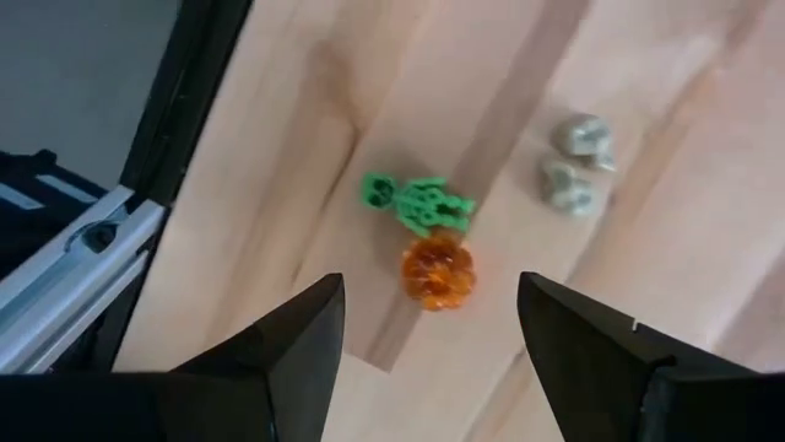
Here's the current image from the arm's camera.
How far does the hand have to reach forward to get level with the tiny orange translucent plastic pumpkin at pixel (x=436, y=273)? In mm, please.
14mm
